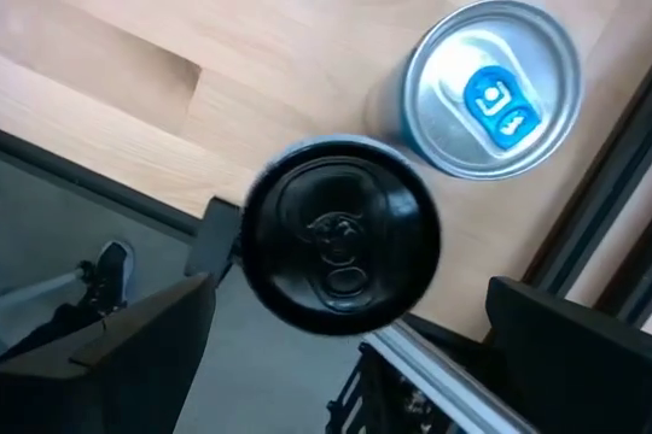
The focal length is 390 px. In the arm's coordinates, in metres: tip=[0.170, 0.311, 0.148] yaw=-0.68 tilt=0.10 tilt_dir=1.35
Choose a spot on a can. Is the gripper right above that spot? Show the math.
Can: at (476, 101)
Spot straight below the gripper: (353, 283)
Error right in the picture ~ 0.037 m
Error up in the picture ~ 0.050 m
Picture right, in the arm's axes = (cos(yaw), sin(yaw)) = (cos(-0.68), sin(-0.68)) = (0.778, -0.629)
Picture up, in the arm's axes = (-sin(yaw), cos(yaw)) = (0.629, 0.778)
Move = error right * picture right + error up * picture up = 0.037 * (0.778, -0.629) + 0.050 * (0.629, 0.778) = (0.060, 0.016) m
Goal = tip + move = (0.170, 0.311) + (0.060, 0.016) = (0.230, 0.327) m
Distance to move = sqrt(0.060**2 + 0.016**2) = 0.062 m
Lined up (within 0.02 m)? 0.062 >= 0.02, so no
